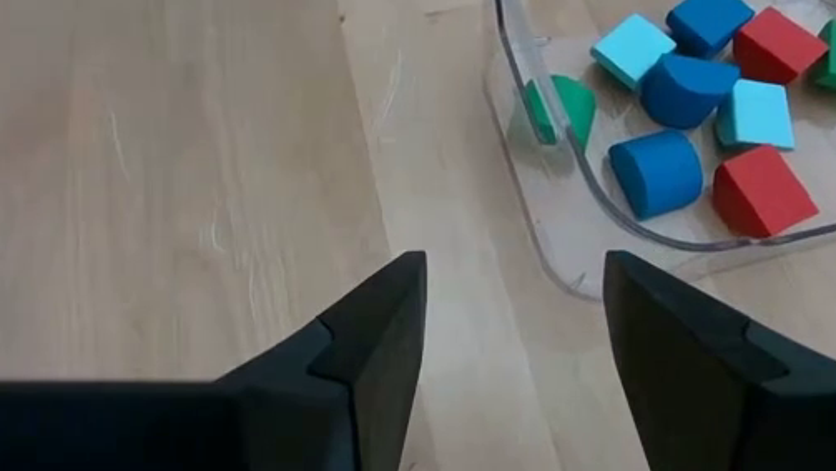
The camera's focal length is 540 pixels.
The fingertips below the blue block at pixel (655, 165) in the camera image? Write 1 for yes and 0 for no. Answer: 1
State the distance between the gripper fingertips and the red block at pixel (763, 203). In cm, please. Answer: roughly 17.8 centimeters
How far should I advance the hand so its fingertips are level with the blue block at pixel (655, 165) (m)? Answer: roughly 0.137 meters
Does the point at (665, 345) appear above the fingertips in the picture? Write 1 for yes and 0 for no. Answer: 0
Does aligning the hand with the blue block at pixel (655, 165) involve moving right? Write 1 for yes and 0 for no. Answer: 1
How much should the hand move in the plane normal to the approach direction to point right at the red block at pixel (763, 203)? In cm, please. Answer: right 12.2 centimeters, down 3.7 centimeters
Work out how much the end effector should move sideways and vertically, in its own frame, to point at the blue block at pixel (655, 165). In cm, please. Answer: right 7.6 centimeters, down 2.4 centimeters
